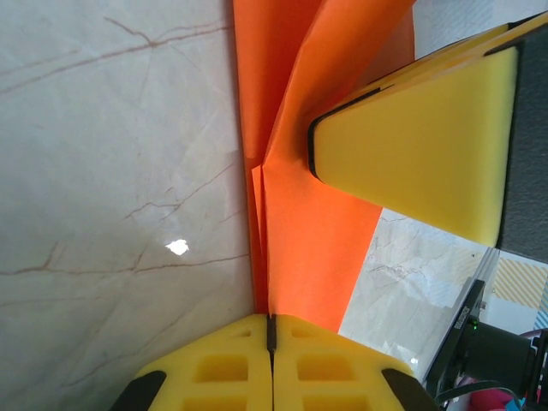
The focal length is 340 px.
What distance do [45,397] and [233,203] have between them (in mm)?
49

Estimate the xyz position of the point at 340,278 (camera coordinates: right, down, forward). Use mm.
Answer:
(26, 26, 122)

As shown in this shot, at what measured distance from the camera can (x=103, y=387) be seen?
6.2 cm

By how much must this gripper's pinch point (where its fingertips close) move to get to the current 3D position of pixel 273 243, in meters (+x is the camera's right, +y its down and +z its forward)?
(0.000, -0.025, -0.004)

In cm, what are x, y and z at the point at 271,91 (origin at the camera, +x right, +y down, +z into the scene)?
(0.1, -2.6, 7.6)

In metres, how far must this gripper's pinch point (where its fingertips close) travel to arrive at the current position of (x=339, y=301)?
0.042

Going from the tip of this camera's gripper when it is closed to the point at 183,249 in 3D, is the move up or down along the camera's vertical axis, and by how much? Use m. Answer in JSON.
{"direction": "up", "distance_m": 0.026}

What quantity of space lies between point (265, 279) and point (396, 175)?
4.3 cm

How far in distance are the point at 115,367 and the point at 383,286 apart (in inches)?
5.36

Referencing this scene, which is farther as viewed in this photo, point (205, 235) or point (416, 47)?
point (416, 47)

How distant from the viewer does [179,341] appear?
0.242 ft

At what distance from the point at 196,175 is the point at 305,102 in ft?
0.111

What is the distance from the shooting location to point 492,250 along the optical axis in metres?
0.528

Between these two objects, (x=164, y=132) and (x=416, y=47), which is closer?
(x=164, y=132)

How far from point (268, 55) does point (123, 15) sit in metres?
0.031

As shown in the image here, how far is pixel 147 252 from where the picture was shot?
64 millimetres

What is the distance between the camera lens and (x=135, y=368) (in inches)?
2.62

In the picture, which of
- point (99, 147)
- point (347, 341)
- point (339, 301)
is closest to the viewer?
point (99, 147)

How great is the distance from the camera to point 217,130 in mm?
70

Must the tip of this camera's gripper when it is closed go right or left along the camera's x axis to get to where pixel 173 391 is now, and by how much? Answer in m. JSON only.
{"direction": "left", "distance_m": 0.017}

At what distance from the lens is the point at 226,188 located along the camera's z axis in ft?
0.248

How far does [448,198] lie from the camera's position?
0.208 ft

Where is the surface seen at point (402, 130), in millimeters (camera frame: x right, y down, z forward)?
(26, -15, 66)

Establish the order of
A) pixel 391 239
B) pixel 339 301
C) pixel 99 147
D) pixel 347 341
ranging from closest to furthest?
pixel 99 147, pixel 347 341, pixel 339 301, pixel 391 239

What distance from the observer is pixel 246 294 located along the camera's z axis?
0.088 meters

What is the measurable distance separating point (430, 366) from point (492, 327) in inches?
4.41
